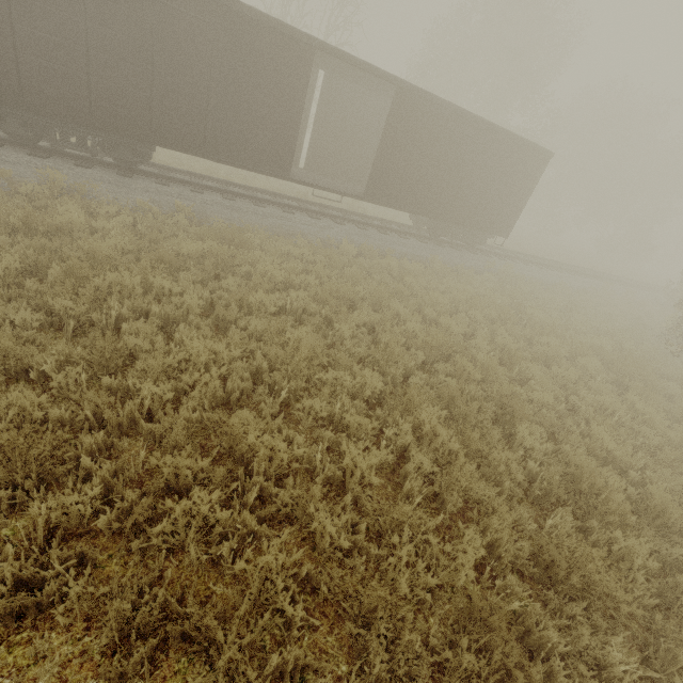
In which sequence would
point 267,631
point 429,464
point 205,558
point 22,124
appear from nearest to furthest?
point 267,631, point 205,558, point 429,464, point 22,124

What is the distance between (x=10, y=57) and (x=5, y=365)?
8.40 meters

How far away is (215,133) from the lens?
31.9 ft

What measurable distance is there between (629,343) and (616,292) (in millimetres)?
11421

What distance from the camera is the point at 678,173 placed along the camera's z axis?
3188 centimetres

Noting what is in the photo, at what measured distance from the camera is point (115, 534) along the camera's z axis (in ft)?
10.1

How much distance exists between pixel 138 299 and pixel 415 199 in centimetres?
1091

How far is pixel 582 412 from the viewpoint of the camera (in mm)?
7195

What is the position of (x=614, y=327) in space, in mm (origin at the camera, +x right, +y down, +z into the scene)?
(10997, -581, 13773)

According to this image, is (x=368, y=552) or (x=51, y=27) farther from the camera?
(x=51, y=27)

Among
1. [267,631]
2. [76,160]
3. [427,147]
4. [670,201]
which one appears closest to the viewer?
[267,631]

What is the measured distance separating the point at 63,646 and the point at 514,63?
33.8m

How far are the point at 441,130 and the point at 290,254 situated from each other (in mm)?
7273

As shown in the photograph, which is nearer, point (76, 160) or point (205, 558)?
point (205, 558)

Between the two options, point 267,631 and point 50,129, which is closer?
point 267,631

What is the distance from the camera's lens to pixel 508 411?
595cm

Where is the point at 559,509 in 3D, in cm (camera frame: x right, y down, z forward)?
(296, 228, 464)

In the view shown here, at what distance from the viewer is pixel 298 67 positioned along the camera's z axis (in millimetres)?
9547

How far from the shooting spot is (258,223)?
10.8 metres

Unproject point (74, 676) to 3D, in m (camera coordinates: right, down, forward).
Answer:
(-1.82, 2.28, 2.32)

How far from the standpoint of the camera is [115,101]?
8.66 meters

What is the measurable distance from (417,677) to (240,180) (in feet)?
54.3
